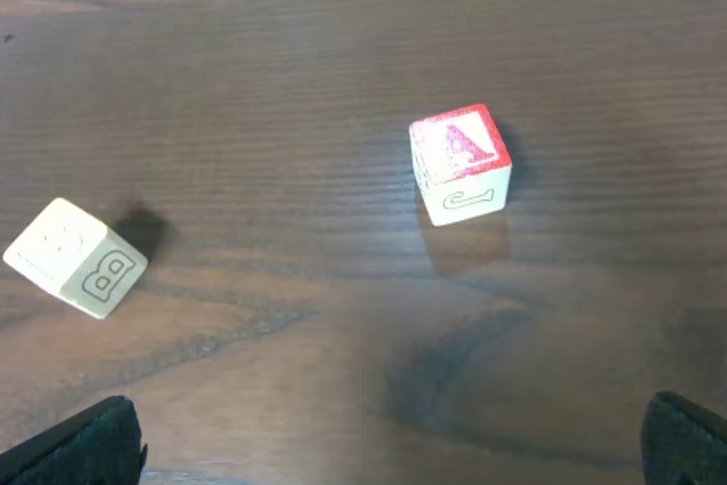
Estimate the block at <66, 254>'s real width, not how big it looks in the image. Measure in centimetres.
About 2.9 centimetres.
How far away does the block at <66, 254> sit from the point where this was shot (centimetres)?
The depth is 18.3 centimetres.
